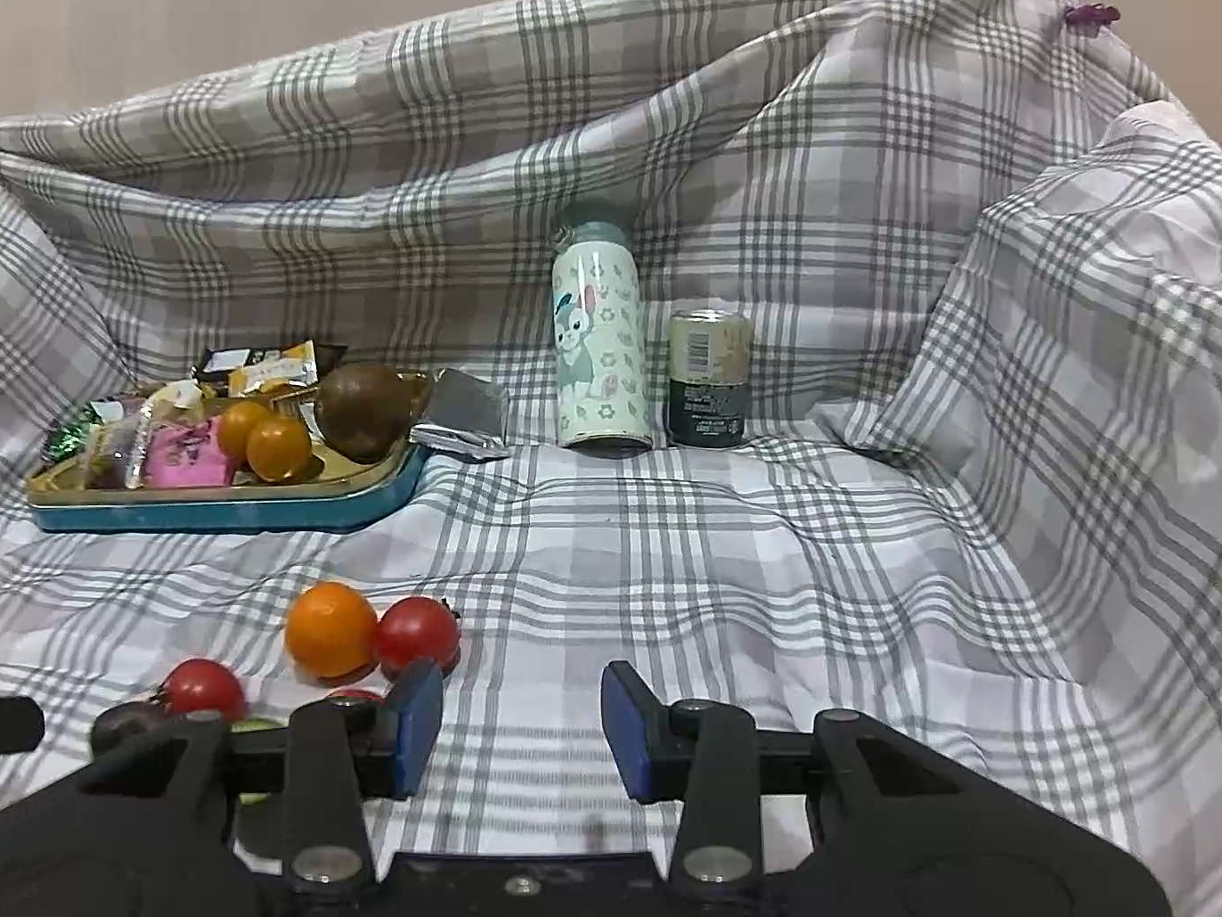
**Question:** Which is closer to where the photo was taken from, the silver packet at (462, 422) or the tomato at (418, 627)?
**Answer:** The tomato is nearer.

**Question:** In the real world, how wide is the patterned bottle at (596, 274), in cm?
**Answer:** 6.4 cm or so.

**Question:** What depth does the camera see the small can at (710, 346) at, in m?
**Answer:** Somewhere near 0.433 m.

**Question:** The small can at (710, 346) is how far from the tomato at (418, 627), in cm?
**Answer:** They're about 28.6 cm apart.

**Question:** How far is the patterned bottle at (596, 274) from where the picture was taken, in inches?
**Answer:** 17.9 in.

